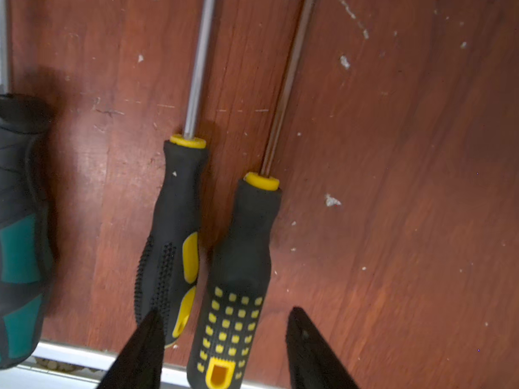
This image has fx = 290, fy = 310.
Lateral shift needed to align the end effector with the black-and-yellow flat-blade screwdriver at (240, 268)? 3 millimetres right
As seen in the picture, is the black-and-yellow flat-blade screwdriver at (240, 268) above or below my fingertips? Above
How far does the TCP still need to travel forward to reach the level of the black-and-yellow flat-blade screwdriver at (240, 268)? Approximately 22 millimetres
